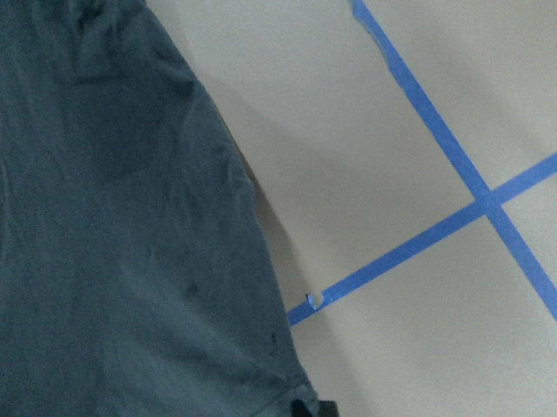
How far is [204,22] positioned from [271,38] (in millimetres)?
50

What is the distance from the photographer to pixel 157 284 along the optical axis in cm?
26.1

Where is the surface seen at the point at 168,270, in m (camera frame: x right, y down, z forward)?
(-0.072, 0.041, 0.260)

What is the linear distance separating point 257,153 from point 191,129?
0.04 meters

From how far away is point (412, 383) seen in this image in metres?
0.26

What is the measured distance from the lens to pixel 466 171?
0.24 meters

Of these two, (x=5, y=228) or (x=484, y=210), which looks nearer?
(x=484, y=210)

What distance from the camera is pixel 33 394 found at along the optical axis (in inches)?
10.70

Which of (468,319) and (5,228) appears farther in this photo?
(5,228)

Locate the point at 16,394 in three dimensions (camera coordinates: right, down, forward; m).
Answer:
(-0.179, 0.128, 0.272)

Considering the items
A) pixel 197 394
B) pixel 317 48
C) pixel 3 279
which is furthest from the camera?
pixel 3 279

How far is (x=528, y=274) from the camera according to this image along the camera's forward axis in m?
0.24

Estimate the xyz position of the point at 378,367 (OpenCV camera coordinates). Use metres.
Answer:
(0.064, 0.105, 0.261)

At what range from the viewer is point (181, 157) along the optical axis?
0.26m

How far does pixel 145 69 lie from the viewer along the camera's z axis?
0.27 m

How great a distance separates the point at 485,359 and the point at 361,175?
0.14 m

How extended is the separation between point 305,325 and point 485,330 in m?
0.11

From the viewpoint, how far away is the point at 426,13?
24.2 centimetres

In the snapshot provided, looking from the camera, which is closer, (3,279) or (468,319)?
(468,319)

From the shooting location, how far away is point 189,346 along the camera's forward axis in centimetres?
24.4

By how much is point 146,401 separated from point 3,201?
0.17m

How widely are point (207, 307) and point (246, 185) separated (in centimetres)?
7.9

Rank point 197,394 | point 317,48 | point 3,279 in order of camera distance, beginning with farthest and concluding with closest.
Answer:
1. point 3,279
2. point 317,48
3. point 197,394
